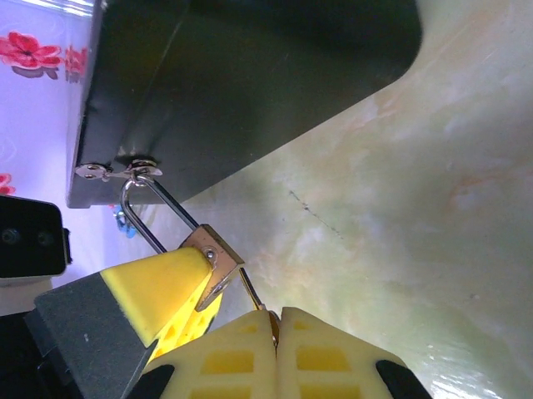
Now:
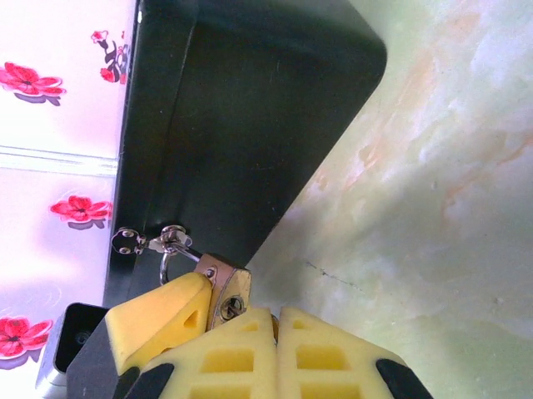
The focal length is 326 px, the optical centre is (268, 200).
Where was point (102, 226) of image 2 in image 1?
[54, 76]
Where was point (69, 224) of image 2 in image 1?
[13, 68]
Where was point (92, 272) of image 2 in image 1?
[49, 128]
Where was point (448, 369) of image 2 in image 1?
[406, 330]
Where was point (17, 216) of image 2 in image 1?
out of view
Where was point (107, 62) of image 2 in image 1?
out of view
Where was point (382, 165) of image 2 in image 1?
[399, 120]
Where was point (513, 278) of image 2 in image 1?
[497, 284]
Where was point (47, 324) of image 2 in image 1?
[4, 177]
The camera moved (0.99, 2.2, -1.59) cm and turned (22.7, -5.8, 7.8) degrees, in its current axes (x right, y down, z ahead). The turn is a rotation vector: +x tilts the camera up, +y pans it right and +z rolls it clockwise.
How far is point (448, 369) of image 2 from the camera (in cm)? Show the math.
In image 1: (406, 330)
Lens distortion: small
Corrected for the turn = (406, 330) rotated by (-22.7, 5.8, -7.8) degrees = (529, 502)
Parallax in y = 502 - 369 = 133 px
Pixels from centre = 502 - 200 = 302 px
Depth = (focal length × move down - pixels from centre × move ahead) / parallax = (326 × 2.2 - 302 × (-1.59)) / 133 = (717.2 - (-480.18)) / 133 = 1197.38 / 133 = 9.0 cm
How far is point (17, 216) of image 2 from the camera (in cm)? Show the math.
In image 1: out of view, so can't triangulate
Depth by eye ≈ 66.9 cm
